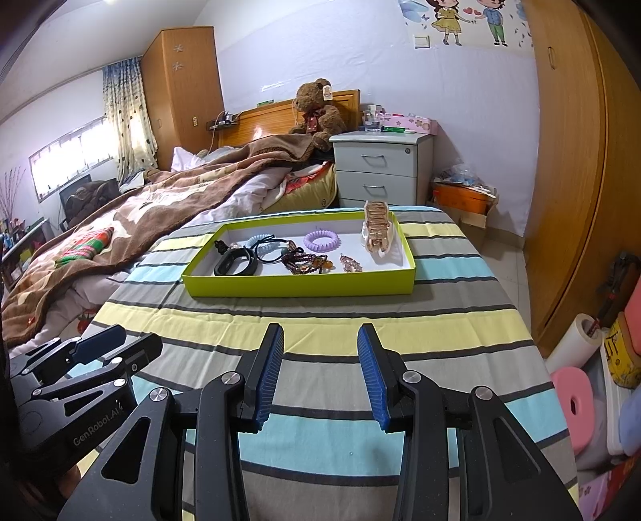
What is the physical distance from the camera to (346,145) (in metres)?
0.995

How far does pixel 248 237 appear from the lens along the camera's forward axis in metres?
0.401

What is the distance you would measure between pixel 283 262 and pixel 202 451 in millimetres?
275

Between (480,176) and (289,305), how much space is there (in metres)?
1.364

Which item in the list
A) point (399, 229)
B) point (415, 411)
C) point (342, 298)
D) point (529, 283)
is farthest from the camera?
point (529, 283)

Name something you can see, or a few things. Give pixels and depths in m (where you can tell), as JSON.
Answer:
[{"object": "purple coil hair tie", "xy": [321, 241]}, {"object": "black wristband", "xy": [234, 265], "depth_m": 0.339}, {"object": "pink stool", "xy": [573, 401]}, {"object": "wooden wardrobe", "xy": [581, 160]}, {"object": "small hair clip", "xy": [351, 263], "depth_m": 0.300}, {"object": "dark bead bracelet", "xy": [305, 263]}]

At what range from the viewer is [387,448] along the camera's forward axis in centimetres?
13.2

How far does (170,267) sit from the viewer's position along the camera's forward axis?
363 mm

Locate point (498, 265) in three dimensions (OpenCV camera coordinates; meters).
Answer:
(0.927, -0.018, 1.023)

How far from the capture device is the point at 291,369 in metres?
0.198

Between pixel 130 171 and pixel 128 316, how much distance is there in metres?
2.713

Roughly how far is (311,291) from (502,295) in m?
0.224

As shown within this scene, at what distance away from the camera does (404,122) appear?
1051 mm

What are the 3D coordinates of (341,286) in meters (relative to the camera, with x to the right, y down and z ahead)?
(0.023, 0.018, 0.256)

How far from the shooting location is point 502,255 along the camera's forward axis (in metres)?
1.083

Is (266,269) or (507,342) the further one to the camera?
(266,269)

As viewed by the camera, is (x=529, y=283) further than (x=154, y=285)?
Yes

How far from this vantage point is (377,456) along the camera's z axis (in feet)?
0.421
